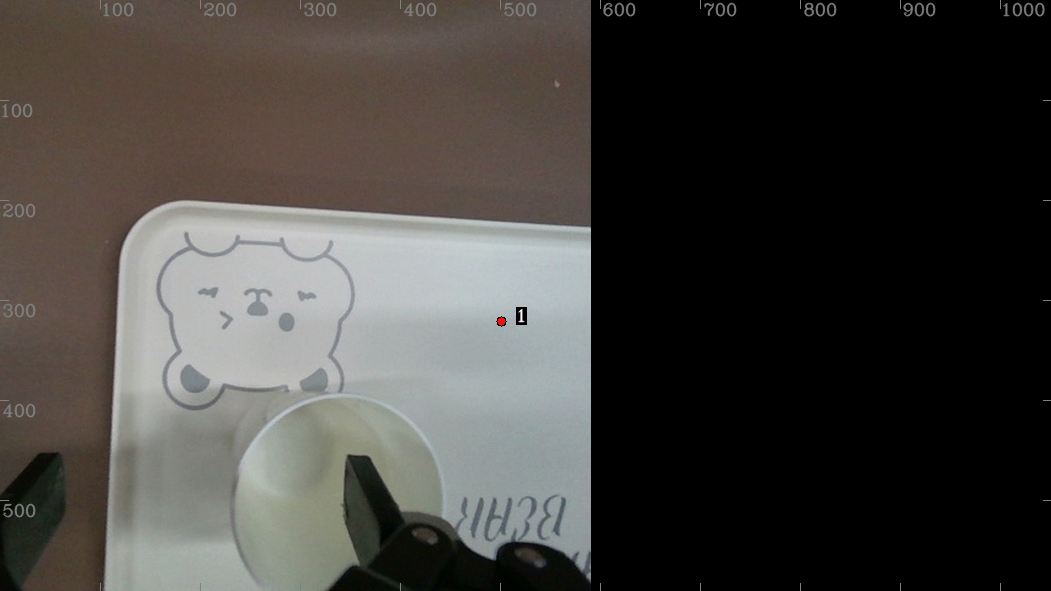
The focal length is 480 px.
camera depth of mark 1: 0.262 meters
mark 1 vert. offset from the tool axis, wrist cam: up: 0.042 meters
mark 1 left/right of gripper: right
